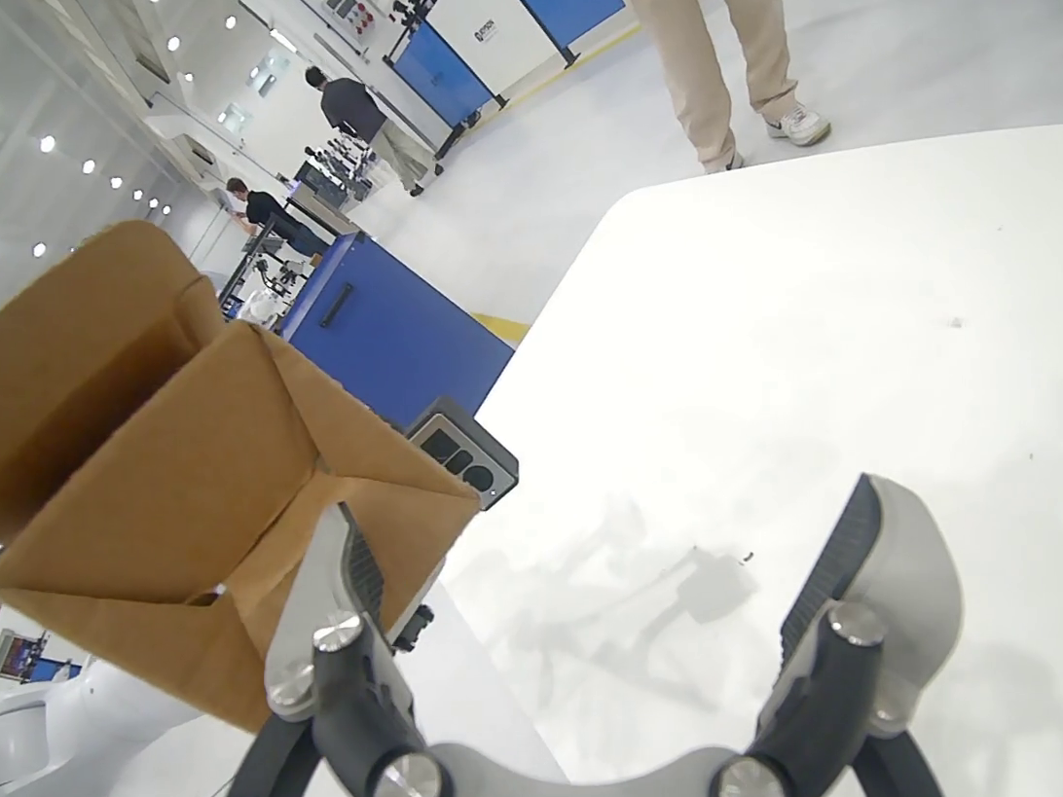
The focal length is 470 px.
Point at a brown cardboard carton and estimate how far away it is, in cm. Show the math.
Pixel: (164, 561)
Opposite edges: (127, 669), (348, 394)
Span in the image = √((348 − 127)² + (669 − 394)²) = 353 px
Physical span ≈ 8.4 cm
Depth = focal length × physical span / span in the image = 470 × 8.4 / 353 = 11.2 cm
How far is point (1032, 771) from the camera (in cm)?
19.5
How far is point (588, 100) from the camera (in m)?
2.895
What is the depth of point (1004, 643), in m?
0.223
